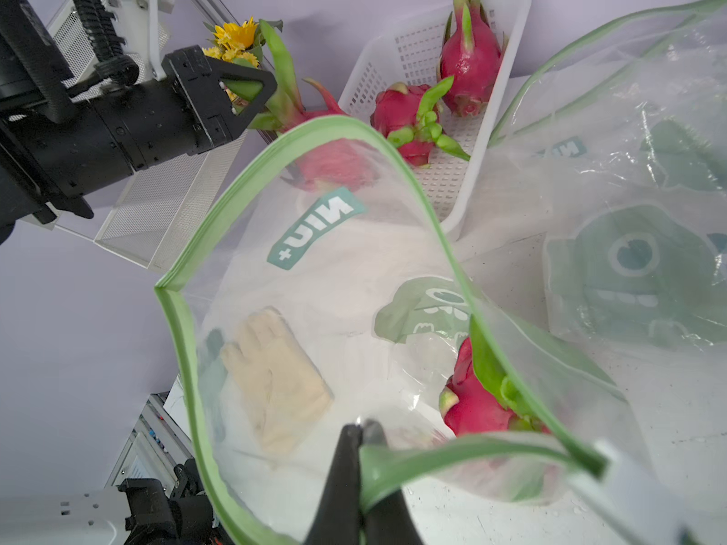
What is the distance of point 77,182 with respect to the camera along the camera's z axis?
215 millimetres

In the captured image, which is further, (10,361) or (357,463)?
(10,361)

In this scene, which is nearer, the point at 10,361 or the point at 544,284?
the point at 544,284

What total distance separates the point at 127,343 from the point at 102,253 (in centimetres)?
18.1

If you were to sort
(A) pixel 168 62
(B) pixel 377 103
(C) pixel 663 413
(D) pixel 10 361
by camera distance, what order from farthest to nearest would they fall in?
(D) pixel 10 361 → (B) pixel 377 103 → (C) pixel 663 413 → (A) pixel 168 62

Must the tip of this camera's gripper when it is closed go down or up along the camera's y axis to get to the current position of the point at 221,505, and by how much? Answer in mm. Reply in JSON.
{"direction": "down", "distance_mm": 55}

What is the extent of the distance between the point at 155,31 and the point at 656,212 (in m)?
0.51

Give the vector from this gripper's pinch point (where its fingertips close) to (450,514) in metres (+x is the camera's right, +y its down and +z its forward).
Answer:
(0.091, 0.187, 0.230)

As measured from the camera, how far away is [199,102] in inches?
9.45

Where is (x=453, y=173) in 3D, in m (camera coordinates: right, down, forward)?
(0.135, -0.139, 0.460)

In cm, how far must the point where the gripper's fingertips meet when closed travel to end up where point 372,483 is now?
2.6

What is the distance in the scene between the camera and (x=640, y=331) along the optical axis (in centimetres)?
30.0

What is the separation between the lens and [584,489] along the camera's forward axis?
0.255 ft

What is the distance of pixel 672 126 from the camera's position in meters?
0.34

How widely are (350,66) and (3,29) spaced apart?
0.55m

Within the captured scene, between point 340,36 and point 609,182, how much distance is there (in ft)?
1.64

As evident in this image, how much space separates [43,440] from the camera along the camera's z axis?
0.55m

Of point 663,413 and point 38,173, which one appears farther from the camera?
point 663,413

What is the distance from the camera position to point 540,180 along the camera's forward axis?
0.40 metres

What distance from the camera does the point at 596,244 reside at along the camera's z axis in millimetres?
344

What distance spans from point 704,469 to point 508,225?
0.27 m

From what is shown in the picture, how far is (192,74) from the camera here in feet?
0.77

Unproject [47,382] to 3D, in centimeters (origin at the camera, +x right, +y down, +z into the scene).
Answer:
(-56.4, 18.3, 53.9)

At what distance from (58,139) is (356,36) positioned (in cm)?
50.9

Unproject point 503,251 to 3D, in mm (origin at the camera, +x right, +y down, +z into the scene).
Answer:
(178, -26, 393)

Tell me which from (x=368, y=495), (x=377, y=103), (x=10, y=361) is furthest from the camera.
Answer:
(x=10, y=361)

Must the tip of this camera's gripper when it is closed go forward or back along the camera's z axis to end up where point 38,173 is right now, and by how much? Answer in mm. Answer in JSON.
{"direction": "forward", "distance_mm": 104}
